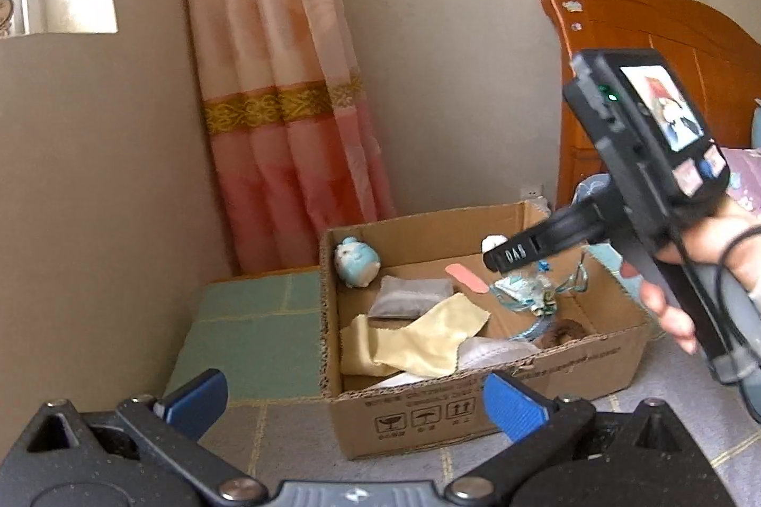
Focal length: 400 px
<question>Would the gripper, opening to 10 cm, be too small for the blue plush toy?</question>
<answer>no</answer>
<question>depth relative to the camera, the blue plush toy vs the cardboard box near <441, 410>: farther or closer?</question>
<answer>farther</answer>
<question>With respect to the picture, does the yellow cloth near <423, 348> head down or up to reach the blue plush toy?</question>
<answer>up</answer>
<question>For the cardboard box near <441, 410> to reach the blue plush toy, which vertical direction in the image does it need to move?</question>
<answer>up</answer>
